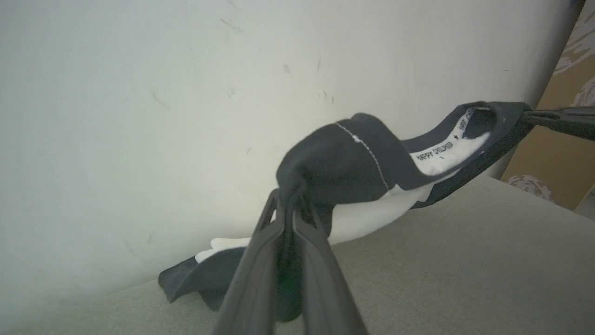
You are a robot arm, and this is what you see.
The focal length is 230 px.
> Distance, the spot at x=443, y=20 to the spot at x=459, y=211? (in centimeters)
40.5 cm
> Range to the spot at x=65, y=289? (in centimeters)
35.1 cm
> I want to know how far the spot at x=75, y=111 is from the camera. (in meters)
0.271 m
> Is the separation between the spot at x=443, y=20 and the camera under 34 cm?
no
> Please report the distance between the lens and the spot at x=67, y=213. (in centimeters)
31.2 cm
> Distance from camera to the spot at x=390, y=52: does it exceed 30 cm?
yes
